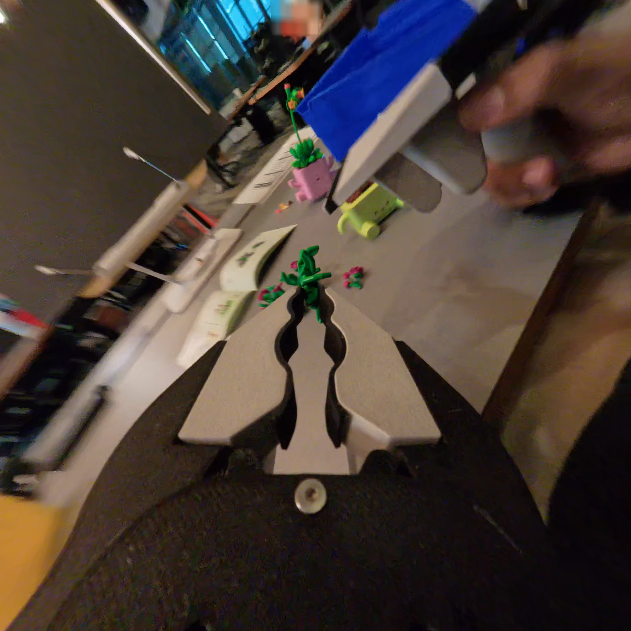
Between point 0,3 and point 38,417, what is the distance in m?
2.07

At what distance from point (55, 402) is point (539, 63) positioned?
2158mm

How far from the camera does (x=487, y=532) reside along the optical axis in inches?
1.80

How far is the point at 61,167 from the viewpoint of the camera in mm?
416

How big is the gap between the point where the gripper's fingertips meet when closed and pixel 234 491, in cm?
11.4

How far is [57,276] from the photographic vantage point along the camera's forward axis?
440 millimetres

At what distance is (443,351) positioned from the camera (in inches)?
6.97

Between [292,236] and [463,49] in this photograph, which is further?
[292,236]

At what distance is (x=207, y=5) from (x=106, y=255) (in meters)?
7.20

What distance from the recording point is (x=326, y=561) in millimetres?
42

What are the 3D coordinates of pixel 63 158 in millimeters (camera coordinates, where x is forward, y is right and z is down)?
(414, -394, -246)

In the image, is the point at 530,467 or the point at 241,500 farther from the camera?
the point at 530,467

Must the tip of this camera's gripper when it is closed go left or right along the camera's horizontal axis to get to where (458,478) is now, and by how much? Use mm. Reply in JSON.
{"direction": "right", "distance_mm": 31}

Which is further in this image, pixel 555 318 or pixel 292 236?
pixel 292 236

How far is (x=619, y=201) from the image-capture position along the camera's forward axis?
16.2 cm

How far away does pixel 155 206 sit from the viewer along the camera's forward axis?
1.441 ft

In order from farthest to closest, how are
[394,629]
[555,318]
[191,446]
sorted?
[555,318]
[191,446]
[394,629]

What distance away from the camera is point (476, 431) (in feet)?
0.22

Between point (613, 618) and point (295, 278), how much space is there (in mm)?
188

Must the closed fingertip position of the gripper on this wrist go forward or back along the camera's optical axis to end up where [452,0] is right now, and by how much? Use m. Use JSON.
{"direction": "forward", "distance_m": 0.204}

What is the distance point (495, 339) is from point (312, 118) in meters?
0.41

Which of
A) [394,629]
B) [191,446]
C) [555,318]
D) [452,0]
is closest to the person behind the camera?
[394,629]

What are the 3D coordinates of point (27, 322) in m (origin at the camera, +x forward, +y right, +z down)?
(1.597, -1.738, 0.041)

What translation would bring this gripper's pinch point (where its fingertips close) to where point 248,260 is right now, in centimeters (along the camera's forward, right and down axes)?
(25.3, -10.2, -6.9)

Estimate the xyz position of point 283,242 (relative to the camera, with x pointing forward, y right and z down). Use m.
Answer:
(0.419, -0.051, -0.116)

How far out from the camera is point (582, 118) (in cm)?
13.2

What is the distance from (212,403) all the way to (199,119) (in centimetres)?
54.0
